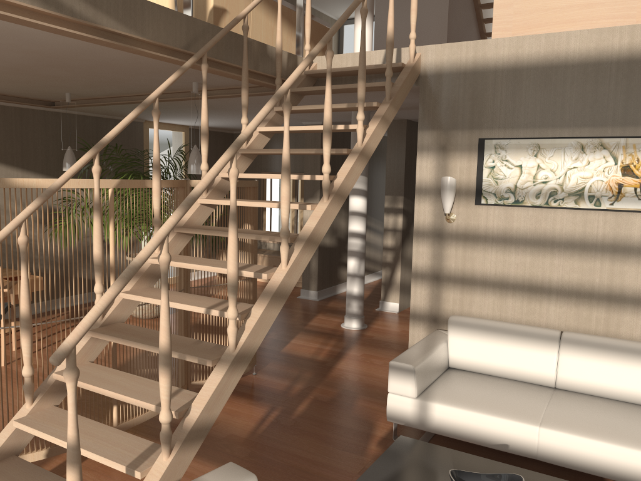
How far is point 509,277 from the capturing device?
4.08 meters

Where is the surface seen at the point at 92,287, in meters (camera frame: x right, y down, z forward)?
(-2.96, 0.62, 7.23)

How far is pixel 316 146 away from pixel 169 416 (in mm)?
5563

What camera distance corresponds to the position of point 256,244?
4.58 meters

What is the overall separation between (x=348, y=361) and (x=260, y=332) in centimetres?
257

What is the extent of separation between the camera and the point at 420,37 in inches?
313

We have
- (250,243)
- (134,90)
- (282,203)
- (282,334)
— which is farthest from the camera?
(282,334)

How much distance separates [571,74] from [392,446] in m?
2.70

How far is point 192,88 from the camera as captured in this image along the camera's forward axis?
5227mm

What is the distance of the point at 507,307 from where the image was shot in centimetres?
410

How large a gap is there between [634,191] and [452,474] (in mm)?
2312

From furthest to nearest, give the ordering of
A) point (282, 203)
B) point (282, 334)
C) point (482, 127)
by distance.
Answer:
point (282, 334) → point (482, 127) → point (282, 203)

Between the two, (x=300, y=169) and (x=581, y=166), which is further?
(x=300, y=169)

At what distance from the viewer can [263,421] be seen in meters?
3.83

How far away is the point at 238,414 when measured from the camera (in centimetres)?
392

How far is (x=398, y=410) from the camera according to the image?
134 inches

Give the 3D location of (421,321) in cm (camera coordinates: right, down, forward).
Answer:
(81, 65, 445)

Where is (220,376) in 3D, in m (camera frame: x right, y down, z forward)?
(-0.45, 0.61, 2.49)

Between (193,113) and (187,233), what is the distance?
349 cm

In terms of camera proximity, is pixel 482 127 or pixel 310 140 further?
pixel 310 140

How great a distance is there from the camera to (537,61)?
3.85m

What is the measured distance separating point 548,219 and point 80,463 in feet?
10.8

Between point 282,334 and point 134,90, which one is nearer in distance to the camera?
point 134,90
